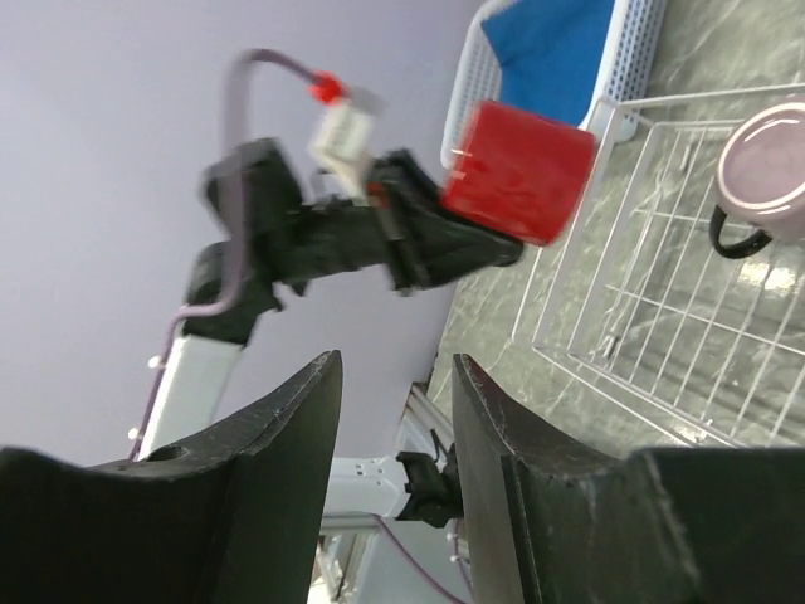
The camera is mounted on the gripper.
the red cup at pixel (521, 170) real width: 0.089 meters
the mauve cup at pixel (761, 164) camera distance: 0.326 meters
